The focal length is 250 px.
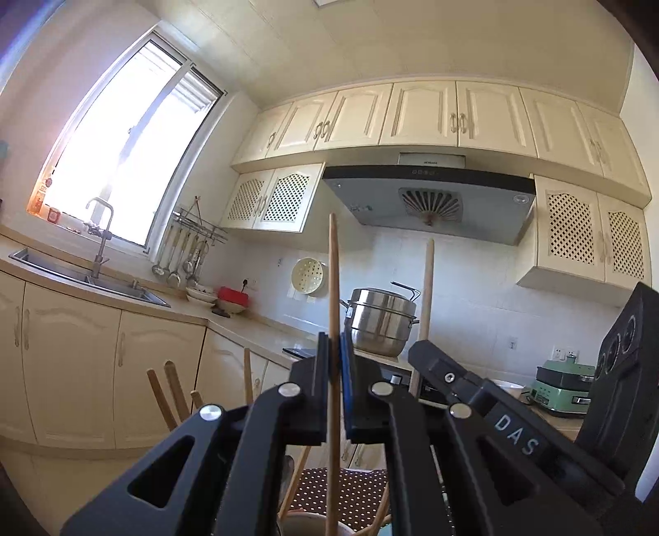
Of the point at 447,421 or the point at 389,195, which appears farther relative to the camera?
the point at 389,195

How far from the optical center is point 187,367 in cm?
98.6

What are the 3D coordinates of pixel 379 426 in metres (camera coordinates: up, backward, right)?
(-0.045, -0.065, 0.014)

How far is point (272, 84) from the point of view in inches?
56.65

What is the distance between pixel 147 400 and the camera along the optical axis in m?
0.79

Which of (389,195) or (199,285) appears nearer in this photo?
(389,195)

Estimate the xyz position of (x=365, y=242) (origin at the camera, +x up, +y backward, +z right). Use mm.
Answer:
(198, -1486, 198)

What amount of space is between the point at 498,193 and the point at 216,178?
169.3 cm

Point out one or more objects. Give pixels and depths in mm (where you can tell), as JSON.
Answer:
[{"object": "steel pot", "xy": [381, 322], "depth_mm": 961}, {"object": "wooden chopstick", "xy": [334, 297], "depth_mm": 133}, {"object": "range hood", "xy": [428, 202], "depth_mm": 1066}, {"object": "cup", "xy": [307, 526]}, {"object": "green appliance", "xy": [562, 390]}]

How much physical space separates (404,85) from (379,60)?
22.4 cm

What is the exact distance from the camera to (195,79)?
4.107 ft

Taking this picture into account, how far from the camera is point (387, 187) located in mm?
1022

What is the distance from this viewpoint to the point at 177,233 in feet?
4.60

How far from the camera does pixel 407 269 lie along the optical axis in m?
1.33

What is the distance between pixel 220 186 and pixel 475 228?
1648 mm

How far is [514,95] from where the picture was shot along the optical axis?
0.81 metres

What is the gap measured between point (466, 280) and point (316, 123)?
1238 millimetres
